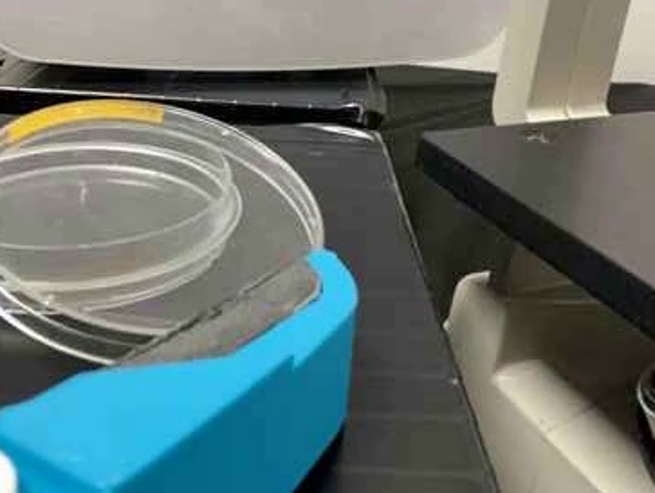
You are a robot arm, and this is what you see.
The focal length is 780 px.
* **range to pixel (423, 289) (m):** 0.218
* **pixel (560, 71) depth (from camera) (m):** 0.321
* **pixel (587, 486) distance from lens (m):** 0.264
